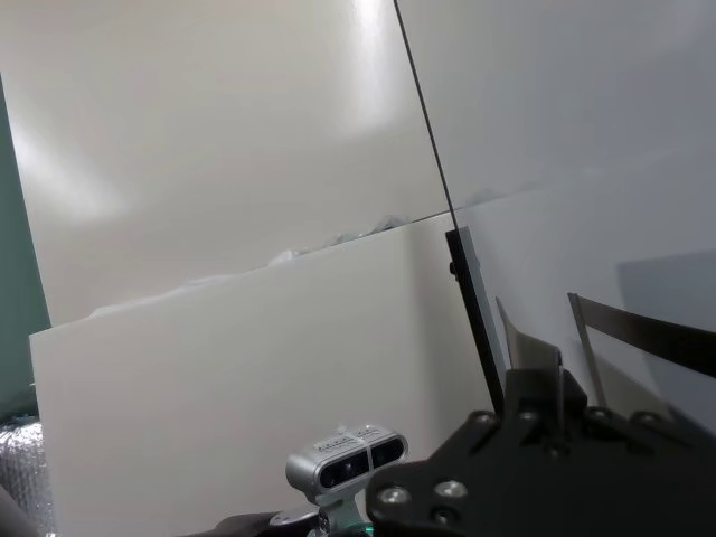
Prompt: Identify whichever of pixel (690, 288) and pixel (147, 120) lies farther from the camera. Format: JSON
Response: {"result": "pixel (147, 120)"}

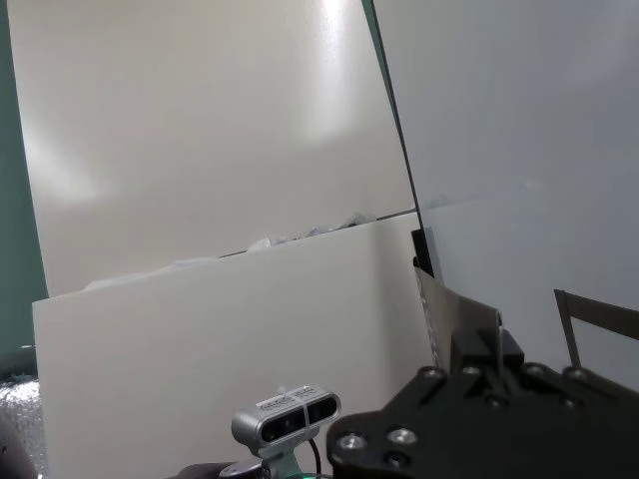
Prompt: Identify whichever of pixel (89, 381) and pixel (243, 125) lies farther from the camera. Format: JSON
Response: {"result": "pixel (243, 125)"}

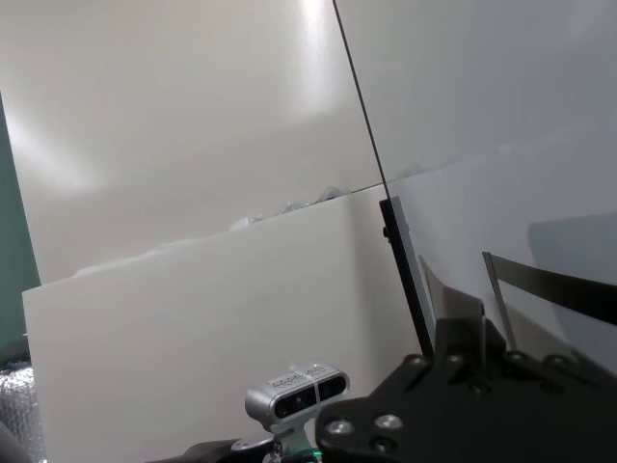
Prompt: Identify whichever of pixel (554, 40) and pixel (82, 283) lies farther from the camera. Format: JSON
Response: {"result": "pixel (82, 283)"}

